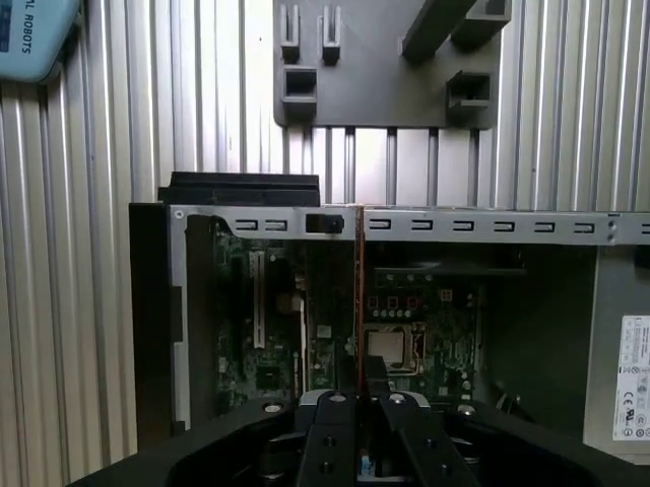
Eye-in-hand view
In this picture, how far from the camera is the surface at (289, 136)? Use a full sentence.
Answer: The surface at (289, 136) has a depth from the camera of 0.366 meters.
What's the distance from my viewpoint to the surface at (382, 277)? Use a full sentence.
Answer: Seen from the camera, the surface at (382, 277) lies at a depth of 0.373 meters.
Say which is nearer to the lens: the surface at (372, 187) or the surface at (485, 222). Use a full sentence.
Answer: Of the surface at (372, 187) and the surface at (485, 222), the camera is closer to the surface at (485, 222).
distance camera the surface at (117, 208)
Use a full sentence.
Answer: The estimated depth of the surface at (117, 208) from the camera is 0.365 meters.
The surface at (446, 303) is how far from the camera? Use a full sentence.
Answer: Along the camera's viewing axis, the surface at (446, 303) is 0.379 meters out.
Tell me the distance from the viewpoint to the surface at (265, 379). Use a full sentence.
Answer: The camera is separated from the surface at (265, 379) by 0.377 meters.
